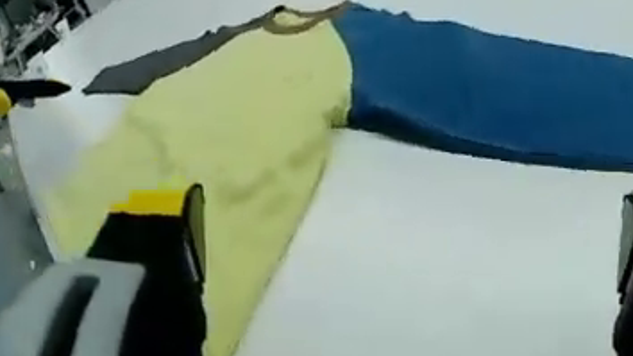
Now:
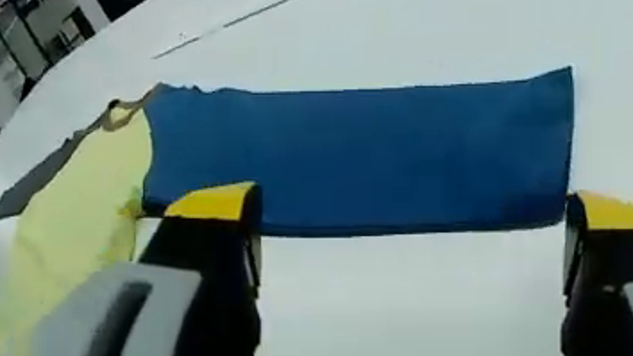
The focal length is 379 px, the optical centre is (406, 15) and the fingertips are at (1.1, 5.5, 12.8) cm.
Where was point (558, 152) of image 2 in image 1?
out of view
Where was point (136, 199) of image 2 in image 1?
[341, 108]
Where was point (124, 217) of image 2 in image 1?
[319, 123]
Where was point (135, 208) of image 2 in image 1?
[333, 117]
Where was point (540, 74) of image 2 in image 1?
out of view
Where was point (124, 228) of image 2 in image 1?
[319, 134]
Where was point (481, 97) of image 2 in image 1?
out of view
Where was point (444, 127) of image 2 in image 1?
out of view
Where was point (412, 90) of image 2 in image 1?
out of view
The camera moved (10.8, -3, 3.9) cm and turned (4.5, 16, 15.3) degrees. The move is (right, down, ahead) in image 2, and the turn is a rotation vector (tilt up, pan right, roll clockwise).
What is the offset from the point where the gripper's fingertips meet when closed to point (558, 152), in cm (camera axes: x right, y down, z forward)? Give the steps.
Same point in image 1: out of view, so can't triangulate
Depth by eye ~ 15.2 cm
Right of the camera ~ 6.8 cm
Down from the camera ~ 6.1 cm
From the fingertips = (right, down, depth) - fingertips = (6.8, 6.1, 15.2) - (1.1, 5.5, 12.8) = (5.7, 0.6, 2.4) cm
Between the fingers? no
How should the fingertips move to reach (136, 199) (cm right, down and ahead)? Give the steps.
Same point in image 1: (341, 108)
Lens distortion: too large to triangulate
Depth by eye ~ 21.3 cm
Right of the camera ~ -21.0 cm
Down from the camera ~ 14.3 cm
From the fingertips = (right, down, depth) - fingertips = (-21.0, 14.3, 21.3) - (1.1, 5.5, 12.8) = (-22.1, 8.8, 8.5) cm
Between the fingers? no
